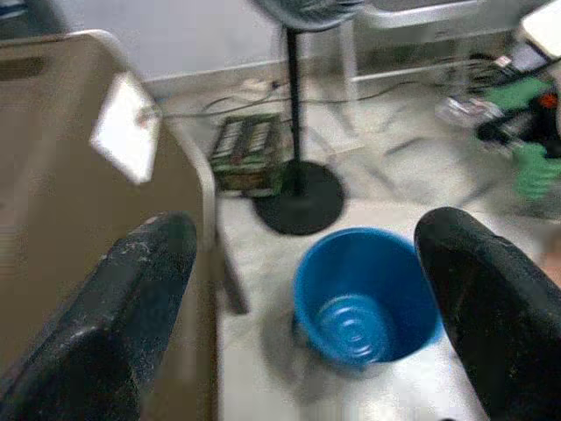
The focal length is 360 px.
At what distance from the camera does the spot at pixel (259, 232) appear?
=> 39.0 in.
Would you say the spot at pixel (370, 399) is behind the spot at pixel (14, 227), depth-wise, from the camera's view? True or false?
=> True.
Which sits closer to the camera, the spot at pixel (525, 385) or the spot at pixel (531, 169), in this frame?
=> The spot at pixel (525, 385).
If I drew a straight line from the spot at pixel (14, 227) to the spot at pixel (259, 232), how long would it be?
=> 32.1 in.
